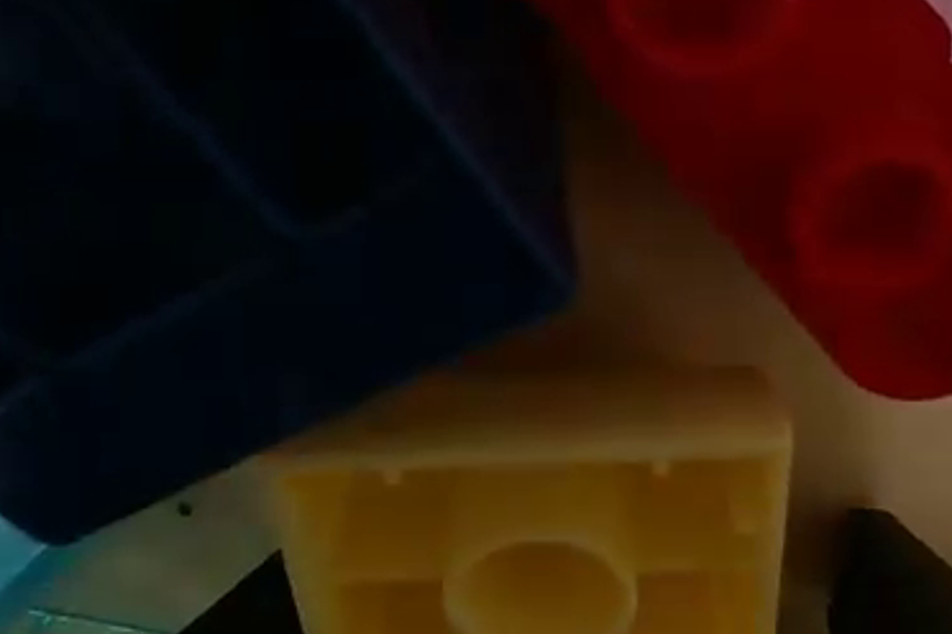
(1) How far do the fingertips need to slide left or right to match up with the yellow block seen at (x=533, y=561)? In centimeters, please. Tell me briefly.
Solution: For the yellow block seen at (x=533, y=561): 0.5 cm left.
(2) Please tell me the depth of the yellow block seen at (x=533, y=561) as seen from the camera. In centimeters, please. Tell me briefly.
Solution: Maybe 7.3 cm.
(3) Is it an upward or downward move in the gripper's image to point at the yellow block seen at (x=533, y=561)? Tell me briefly.
Solution: In the picture, up.
